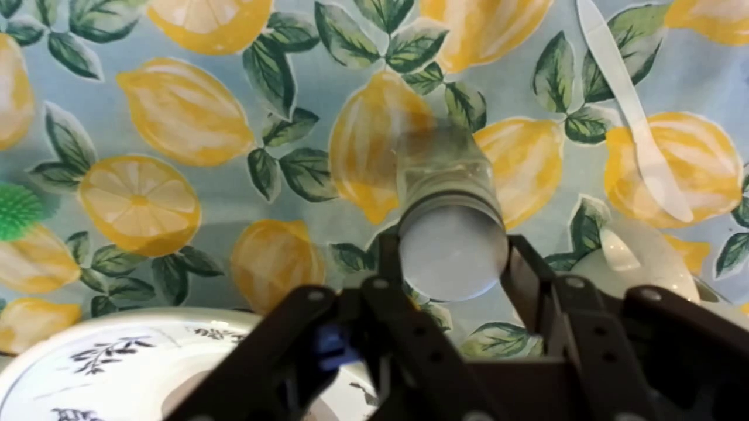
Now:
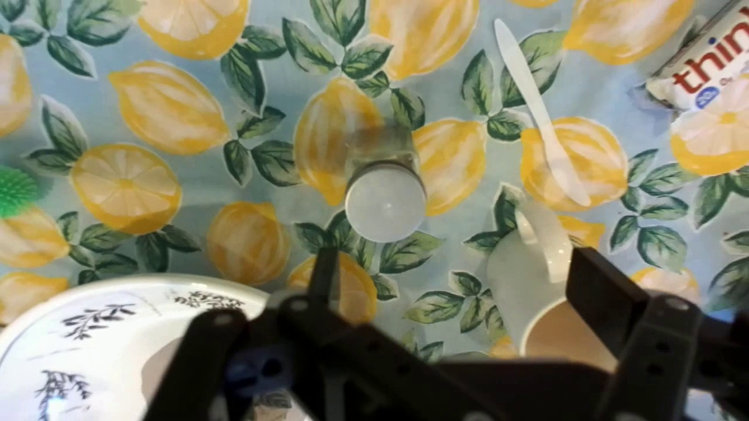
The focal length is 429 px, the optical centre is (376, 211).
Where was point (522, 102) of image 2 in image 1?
[609, 95]
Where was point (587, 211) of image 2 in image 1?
[688, 228]
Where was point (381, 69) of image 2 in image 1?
[434, 59]
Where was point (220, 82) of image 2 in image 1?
[242, 80]
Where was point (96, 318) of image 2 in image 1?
[108, 352]
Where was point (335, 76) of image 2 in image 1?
[378, 70]
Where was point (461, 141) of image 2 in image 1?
[531, 144]
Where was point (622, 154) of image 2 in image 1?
[737, 158]
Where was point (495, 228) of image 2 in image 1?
[571, 249]
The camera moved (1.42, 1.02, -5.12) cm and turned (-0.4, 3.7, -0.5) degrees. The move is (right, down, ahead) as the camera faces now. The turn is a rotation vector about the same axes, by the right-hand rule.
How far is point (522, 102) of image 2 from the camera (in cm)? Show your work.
Match in image 1: (609, 95)
Lens distortion: small
Without the rotation = (609, 95) rotated by (0.4, -3.7, 0.5) degrees = (576, 97)
Disparity in x = 576 - 522 = 54 px
Pixels from centre = 576 - 376 = 200 px
Depth = (focal length * move right - pixels from centre * move ahead) / disparity = (429 * 1.42 - 200 * (-5.12)) / 54 = (609.18 - (-1024)) / 54 = 1633.18 / 54 = 30.2 cm
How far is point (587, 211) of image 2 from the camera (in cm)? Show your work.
Match in image 1: (688, 228)
Lens distortion: small
Without the rotation = (688, 228) rotated by (0.4, -3.7, 0.5) degrees = (647, 227)
Disparity in x = 647 - 587 = 60 px
Pixels from centre = 647 - 376 = 271 px
Depth = (focal length * move right - pixels from centre * move ahead) / disparity = (429 * 1.42 - 271 * (-5.12)) / 60 = (609.18 - (-1387.52)) / 60 = 1996.7 / 60 = 33.3 cm
